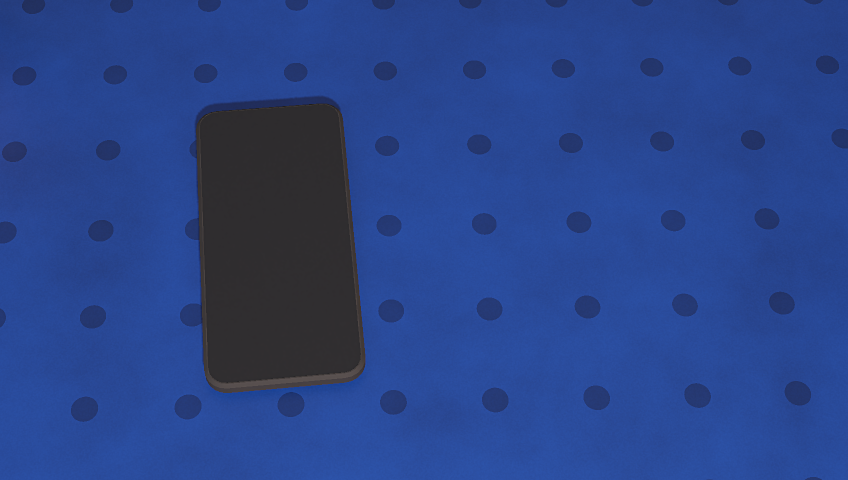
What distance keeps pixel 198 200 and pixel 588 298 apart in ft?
0.611

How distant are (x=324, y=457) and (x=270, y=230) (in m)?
0.111

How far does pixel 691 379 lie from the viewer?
626mm

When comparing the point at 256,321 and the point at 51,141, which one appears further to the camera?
the point at 51,141

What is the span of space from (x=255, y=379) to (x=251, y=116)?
0.138 metres

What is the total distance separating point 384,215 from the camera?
26.13 inches

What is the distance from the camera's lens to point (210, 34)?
0.714 m

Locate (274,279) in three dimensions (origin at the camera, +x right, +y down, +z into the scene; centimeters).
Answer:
(-6.7, 1.8, 63.6)

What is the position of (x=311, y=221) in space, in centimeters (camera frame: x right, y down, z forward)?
(-5.2, -0.9, 65.2)

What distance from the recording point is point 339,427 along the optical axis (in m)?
0.611

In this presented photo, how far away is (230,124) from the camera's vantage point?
677 mm

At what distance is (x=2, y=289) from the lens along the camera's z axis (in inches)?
25.20

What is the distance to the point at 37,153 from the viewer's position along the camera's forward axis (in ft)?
2.219

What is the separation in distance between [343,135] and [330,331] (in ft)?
0.344

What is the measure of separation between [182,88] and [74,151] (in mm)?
61

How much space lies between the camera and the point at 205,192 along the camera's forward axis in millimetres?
658

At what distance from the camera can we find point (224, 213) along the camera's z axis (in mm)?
653

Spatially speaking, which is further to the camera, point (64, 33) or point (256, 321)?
point (64, 33)

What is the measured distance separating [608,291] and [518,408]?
0.237 ft

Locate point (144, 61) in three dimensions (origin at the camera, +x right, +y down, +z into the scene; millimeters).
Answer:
(-139, -89, 705)
